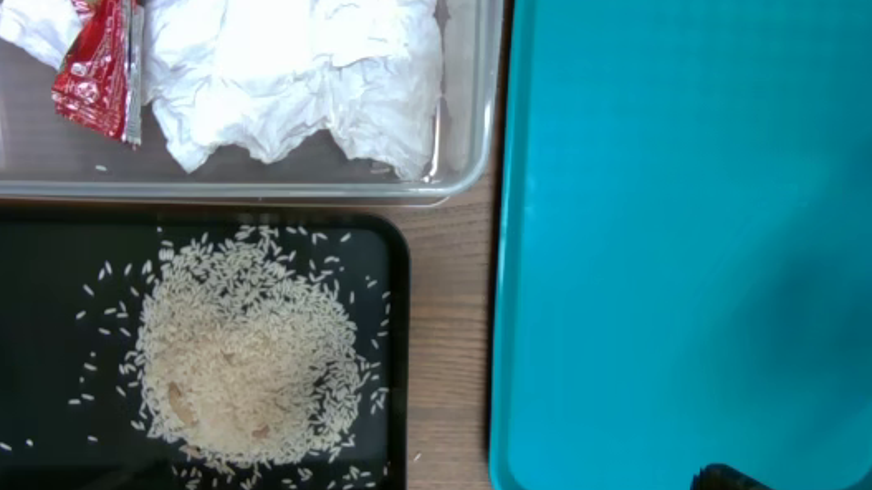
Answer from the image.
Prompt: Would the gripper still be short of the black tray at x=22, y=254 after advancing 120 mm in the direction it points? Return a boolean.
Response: True

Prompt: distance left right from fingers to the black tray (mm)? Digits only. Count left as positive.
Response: 236

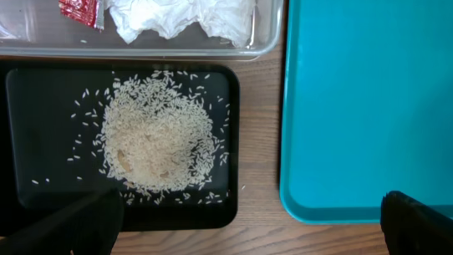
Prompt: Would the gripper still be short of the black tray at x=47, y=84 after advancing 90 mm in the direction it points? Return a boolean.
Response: True

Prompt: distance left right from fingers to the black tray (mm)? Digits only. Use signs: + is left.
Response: 233

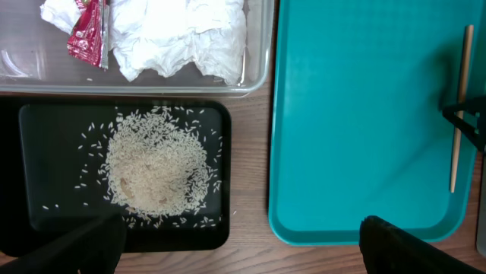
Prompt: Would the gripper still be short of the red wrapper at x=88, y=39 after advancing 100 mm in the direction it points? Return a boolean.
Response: True

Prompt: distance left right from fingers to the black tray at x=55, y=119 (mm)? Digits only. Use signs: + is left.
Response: 235

